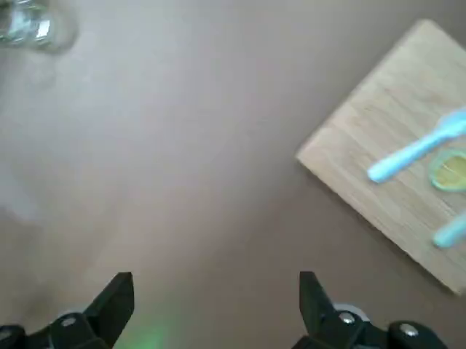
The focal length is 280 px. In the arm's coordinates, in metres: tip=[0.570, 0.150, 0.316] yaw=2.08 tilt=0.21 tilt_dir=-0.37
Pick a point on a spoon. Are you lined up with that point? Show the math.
Spoon: pixel (450, 127)
Where the gripper would land: (259, 163)
Offset right in the image ≈ 0.251 m
Offset up in the image ≈ 0.059 m
Image right, in the arm's axes = (cos(yaw), sin(yaw)) = (cos(2.08), sin(2.08)) = (-0.487, 0.873)
Image up, in the arm's axes = (-sin(yaw), cos(yaw)) = (-0.873, -0.487)
Move = offset right × image right + offset up × image up = 0.251 × (-0.487, 0.873) + 0.059 × (-0.873, -0.487) = (-0.174, 0.190) m
Target = tip + move = (0.570, 0.150) + (-0.174, 0.190) = (0.396, 0.340) m
Length of the move = √((-0.174)² + 0.190²) = 0.258 m
Lined up (within 0.02 m)? 0.258 ≥ 0.02, so no
